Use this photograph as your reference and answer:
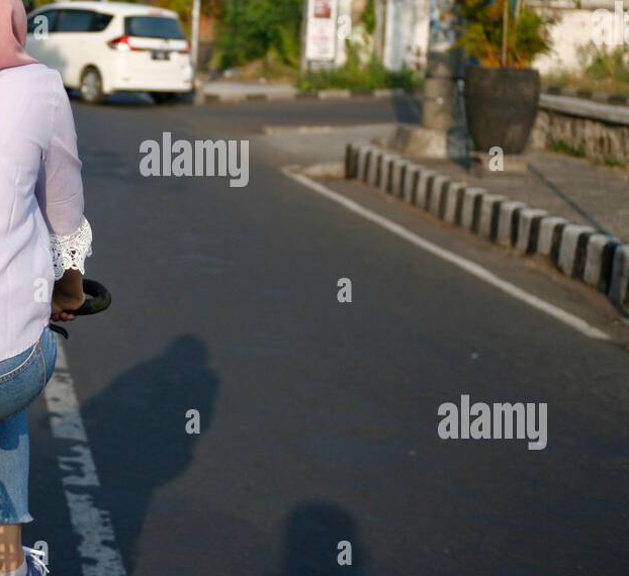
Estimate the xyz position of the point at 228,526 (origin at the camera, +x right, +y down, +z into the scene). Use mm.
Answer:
(-298, 819, 5204)

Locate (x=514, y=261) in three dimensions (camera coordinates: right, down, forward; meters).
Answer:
(1.50, -0.21, 11.54)

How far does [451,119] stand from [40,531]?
41.0 feet

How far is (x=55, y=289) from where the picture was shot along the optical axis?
138 inches

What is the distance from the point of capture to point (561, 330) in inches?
351

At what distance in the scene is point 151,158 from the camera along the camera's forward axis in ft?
56.5

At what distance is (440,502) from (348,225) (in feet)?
24.2

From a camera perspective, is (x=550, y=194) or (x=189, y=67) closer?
(x=550, y=194)

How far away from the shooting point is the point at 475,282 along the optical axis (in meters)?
10.4

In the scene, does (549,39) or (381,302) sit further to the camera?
(549,39)

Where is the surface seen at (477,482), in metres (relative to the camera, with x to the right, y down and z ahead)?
(0.63, 0.75, 5.92)

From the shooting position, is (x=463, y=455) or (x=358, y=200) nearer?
(x=463, y=455)

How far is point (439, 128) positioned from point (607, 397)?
9.85 meters

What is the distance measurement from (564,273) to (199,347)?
3869 mm

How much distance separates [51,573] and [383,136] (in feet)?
52.2

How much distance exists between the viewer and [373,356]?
26.0 ft

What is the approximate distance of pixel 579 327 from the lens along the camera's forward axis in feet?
29.7

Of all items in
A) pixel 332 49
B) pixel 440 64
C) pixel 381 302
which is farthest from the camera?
pixel 332 49

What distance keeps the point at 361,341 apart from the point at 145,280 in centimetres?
199

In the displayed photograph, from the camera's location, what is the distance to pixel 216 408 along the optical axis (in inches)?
264

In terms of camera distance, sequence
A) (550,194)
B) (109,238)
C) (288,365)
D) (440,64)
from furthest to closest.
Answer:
(440,64)
(550,194)
(109,238)
(288,365)

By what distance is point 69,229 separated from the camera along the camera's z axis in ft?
11.1

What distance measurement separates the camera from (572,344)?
856 centimetres
